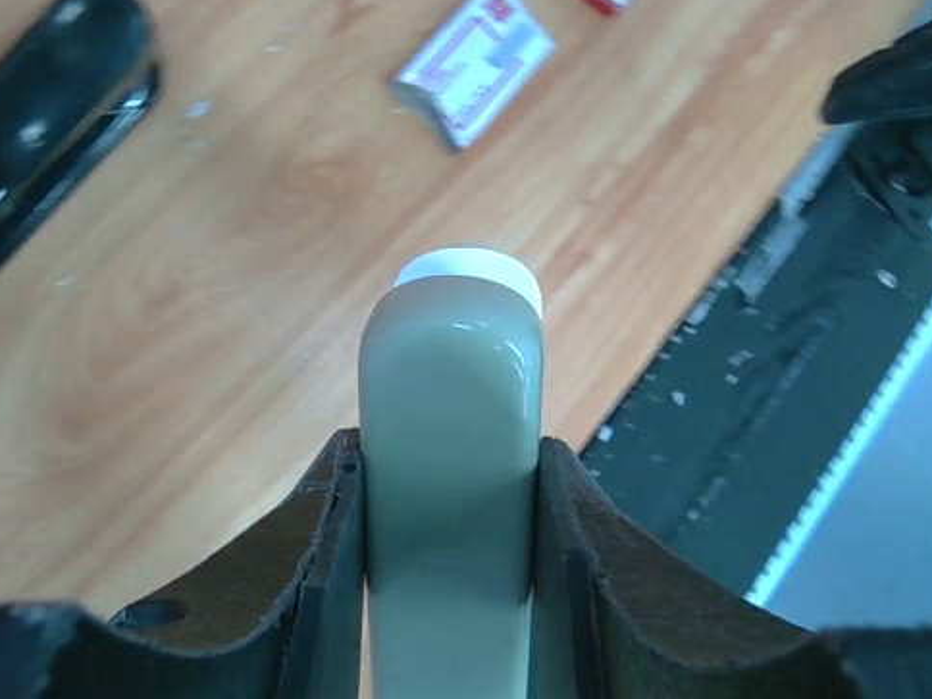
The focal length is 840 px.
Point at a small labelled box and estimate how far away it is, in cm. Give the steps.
Pixel: (490, 49)
Opposite edges: (441, 29), (513, 96)
Apparent size = sqrt((513 - 441)^2 + (96 - 29)^2) = 98 px
Actual size: about 4.0 cm
Distance from the camera = focal length * actual size / apparent size = 840 * 4.0 / 98 = 34.3 cm
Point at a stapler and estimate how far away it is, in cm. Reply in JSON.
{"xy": [64, 97], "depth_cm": 23.7}
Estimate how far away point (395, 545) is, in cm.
13.1
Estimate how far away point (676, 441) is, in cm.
39.3
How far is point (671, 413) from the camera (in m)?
0.393
